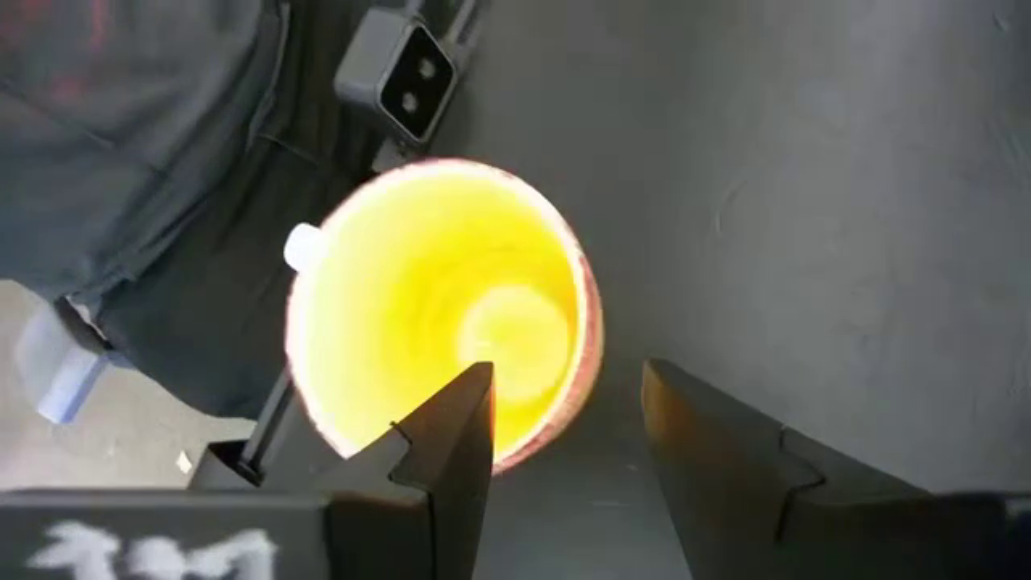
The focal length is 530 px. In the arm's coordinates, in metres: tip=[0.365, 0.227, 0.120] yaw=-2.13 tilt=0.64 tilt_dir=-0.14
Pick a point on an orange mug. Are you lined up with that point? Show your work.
Orange mug: pixel (392, 339)
Where the gripper would land if it went straight down: (621, 396)
Gap right in the picture ≈ -0.063 m
Gap up in the picture ≈ 0.016 m
Picture right, in the arm's axes = (cos(yaw), sin(yaw)) = (cos(-2.13), sin(-2.13)) = (-0.531, -0.848)
Picture up, in the arm's axes = (-sin(yaw), cos(yaw)) = (0.848, -0.531)
Move = gap right × picture right + gap up × picture up = -0.063 × (-0.531, -0.848) + 0.016 × (0.848, -0.531) = (0.047, 0.045) m
Goal = tip + move = (0.365, 0.227) + (0.047, 0.045) = (0.412, 0.272) m
Distance to move = √(0.047² + 0.045²) = 0.065 m
Lined up (within 0.02 m)? 0.065 ≥ 0.02, so no
